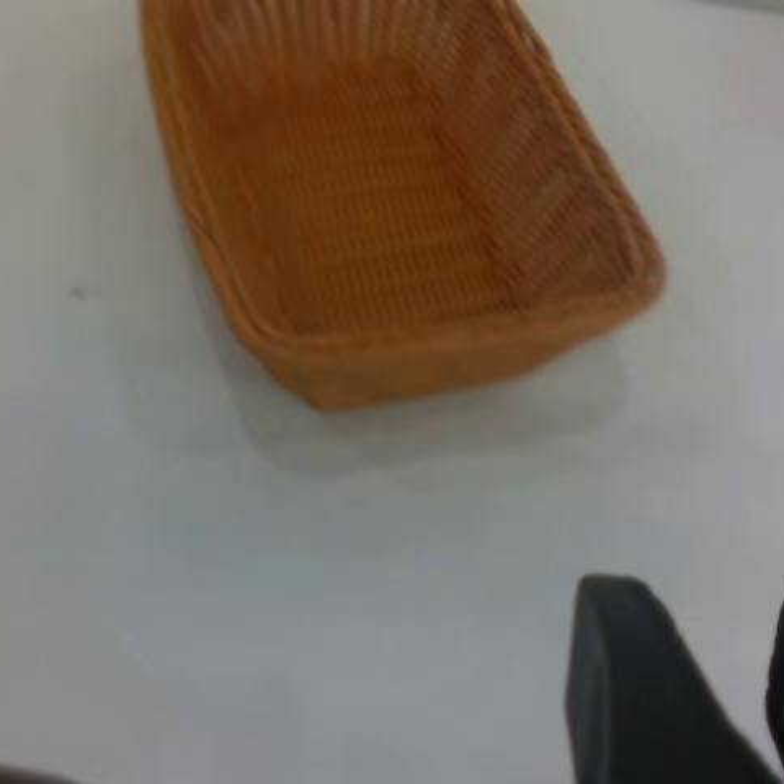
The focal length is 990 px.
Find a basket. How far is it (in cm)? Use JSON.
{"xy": [415, 221], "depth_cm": 56.7}
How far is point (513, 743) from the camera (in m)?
0.421
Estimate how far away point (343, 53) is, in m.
0.616
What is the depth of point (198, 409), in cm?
50.6
